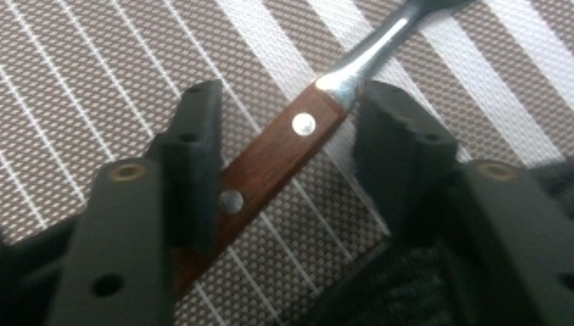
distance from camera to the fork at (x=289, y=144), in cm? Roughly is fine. The camera is 10 centimeters from the fork at (x=289, y=144).
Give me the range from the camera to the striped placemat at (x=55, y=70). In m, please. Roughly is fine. The camera is 0.10 meters from the striped placemat at (x=55, y=70).
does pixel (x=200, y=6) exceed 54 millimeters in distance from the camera yes
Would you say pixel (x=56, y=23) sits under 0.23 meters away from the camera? yes
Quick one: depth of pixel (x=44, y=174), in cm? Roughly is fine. Depth: 10 centimeters.
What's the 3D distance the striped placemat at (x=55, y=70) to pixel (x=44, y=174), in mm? 30 millimeters or so.
